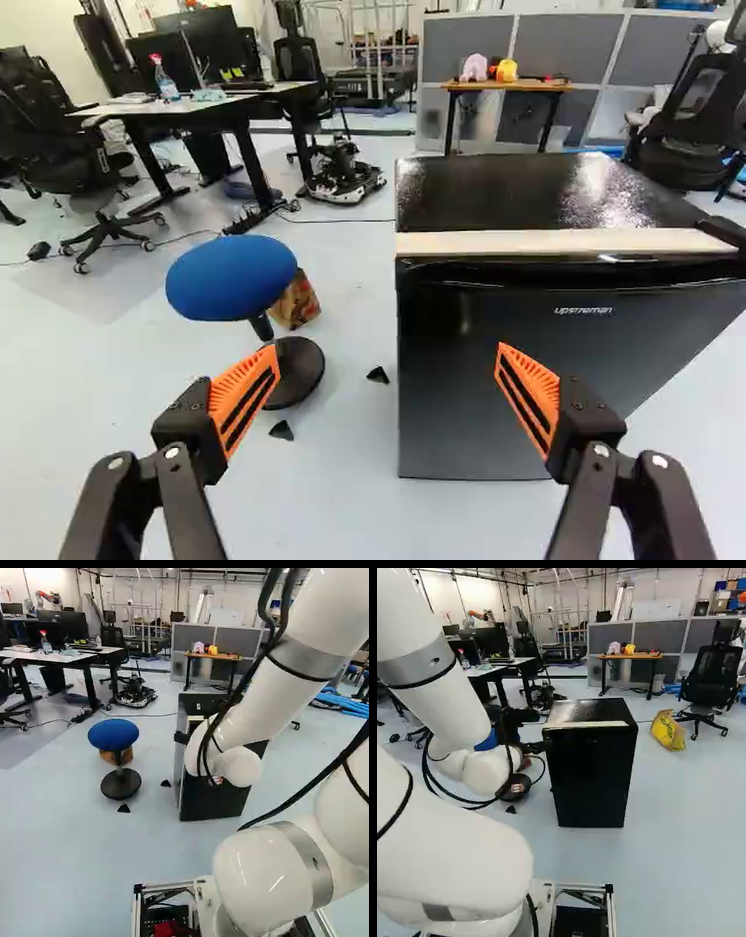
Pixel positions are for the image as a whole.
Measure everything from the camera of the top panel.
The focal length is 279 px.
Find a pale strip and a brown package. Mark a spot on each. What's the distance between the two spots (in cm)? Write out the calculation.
Pale strip: pixel (560, 241), depth: about 35.1 cm
Brown package: pixel (295, 301), depth: about 120.1 cm
Offset in the image plane: about 61.3 cm
Depth offset = 120.1 - 35.1 = 85.0 cm
Total distance = sqrt(offset in the image plane^2 + depth offset^2) = sqrt(61.3^2 + 85.0^2) = 104.8 cm
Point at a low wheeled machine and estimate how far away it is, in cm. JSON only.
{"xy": [343, 176], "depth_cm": 225.6}
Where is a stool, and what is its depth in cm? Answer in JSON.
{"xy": [231, 280], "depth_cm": 63.9}
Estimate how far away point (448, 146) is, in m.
2.83
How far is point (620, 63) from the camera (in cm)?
219.0
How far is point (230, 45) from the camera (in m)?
1.60
